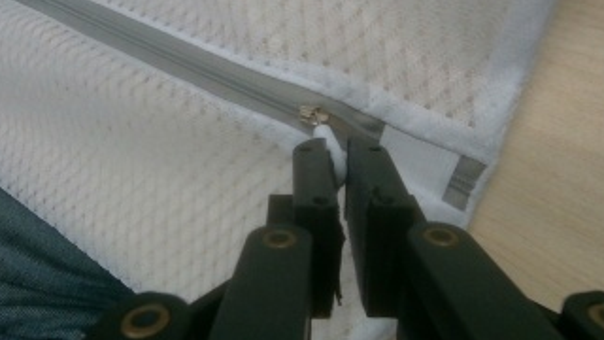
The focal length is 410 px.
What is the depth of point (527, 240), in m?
0.12
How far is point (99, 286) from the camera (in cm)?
26.2
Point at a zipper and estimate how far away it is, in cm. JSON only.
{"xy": [276, 99], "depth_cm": 16.4}
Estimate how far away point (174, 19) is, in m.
0.19
